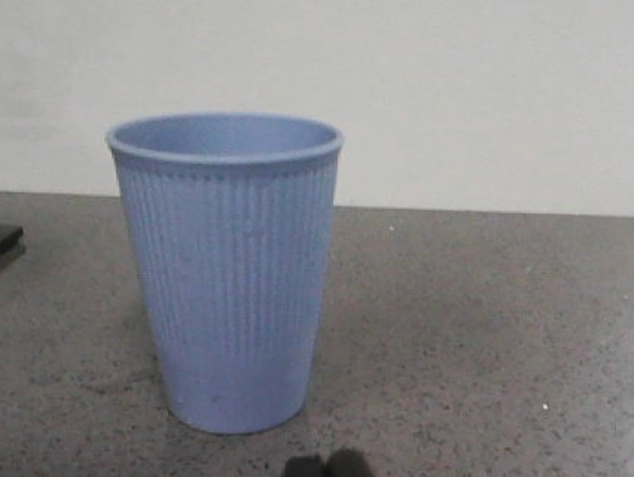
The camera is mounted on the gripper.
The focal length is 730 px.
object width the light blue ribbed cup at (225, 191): 0.066 m
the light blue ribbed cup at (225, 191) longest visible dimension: 0.126 m
